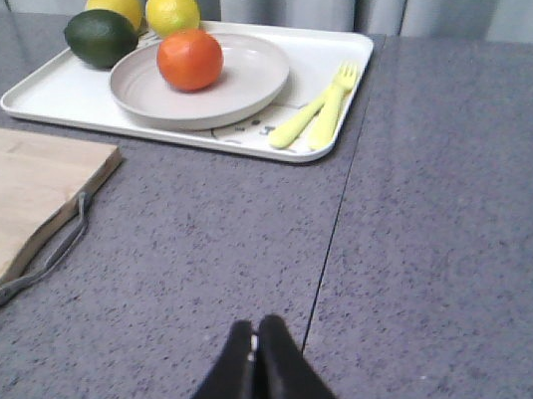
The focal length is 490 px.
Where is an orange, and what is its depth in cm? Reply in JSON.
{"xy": [189, 54], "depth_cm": 51.2}
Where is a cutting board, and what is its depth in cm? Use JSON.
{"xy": [10, 183], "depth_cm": 42.9}
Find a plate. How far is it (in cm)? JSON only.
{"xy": [255, 69], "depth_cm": 59.1}
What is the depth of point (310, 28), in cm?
68.4
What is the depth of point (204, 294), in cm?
34.7
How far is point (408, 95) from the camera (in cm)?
53.5
